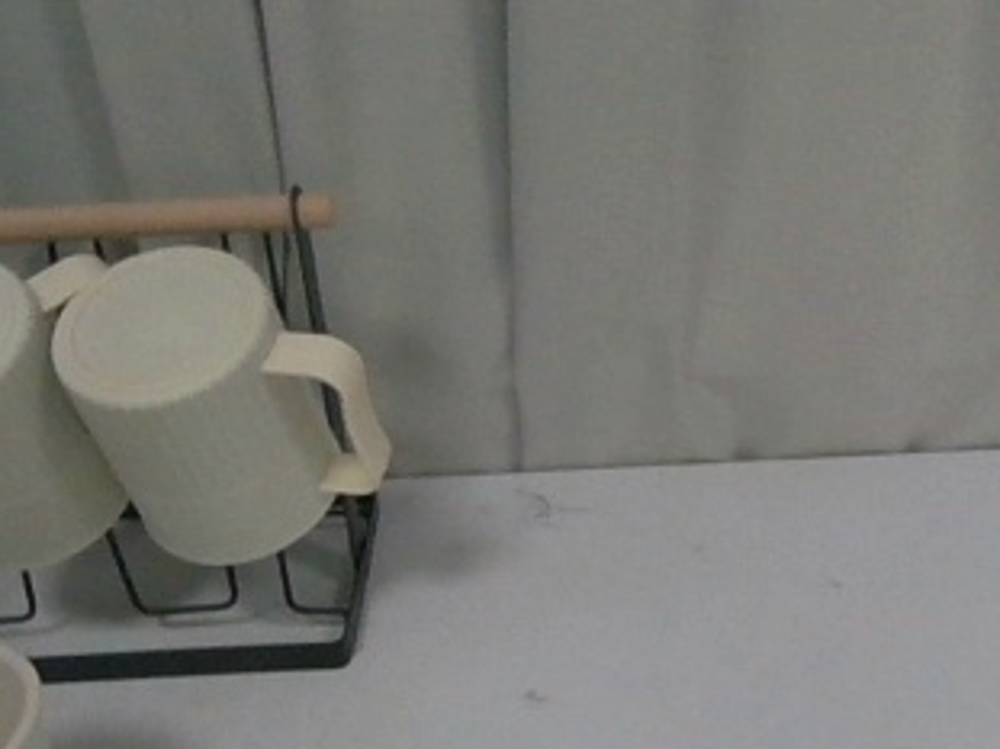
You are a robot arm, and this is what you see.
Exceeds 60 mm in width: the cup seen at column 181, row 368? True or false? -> True.
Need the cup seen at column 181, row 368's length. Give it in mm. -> 117 mm.
